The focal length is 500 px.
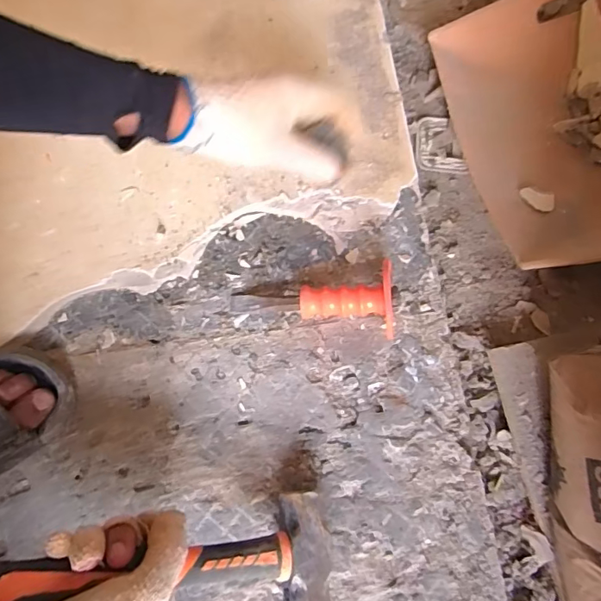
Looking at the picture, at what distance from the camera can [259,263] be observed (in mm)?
548

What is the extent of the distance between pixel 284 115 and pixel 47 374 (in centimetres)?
33.9

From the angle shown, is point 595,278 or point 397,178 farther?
point 595,278

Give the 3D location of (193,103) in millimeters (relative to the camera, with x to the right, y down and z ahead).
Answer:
(-81, -149, 375)

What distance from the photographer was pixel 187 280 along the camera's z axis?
1.776 feet

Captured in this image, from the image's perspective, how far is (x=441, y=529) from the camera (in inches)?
18.65

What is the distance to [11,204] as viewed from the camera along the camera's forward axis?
556 mm

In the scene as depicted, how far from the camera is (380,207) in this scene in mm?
560

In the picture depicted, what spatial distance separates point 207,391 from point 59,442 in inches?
6.02

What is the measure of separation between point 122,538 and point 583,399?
0.42m

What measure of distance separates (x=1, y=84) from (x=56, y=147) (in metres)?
0.27

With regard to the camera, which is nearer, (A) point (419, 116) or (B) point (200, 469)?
(B) point (200, 469)

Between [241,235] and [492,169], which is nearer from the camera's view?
[241,235]

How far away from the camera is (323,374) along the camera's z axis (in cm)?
51.6

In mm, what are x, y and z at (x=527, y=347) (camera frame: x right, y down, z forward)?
(266, 56, 582)

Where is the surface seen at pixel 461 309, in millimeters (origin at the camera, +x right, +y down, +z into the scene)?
(201, 12, 619)

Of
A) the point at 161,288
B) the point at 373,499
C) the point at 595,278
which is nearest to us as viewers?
the point at 373,499

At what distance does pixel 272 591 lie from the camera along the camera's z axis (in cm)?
46.0

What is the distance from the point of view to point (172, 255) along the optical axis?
21.24 inches

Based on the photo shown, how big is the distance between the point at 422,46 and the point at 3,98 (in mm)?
629

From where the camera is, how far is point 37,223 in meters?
0.55

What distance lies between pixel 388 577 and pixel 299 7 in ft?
2.20

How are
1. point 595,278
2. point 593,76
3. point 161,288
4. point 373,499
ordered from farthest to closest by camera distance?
point 593,76 → point 595,278 → point 161,288 → point 373,499
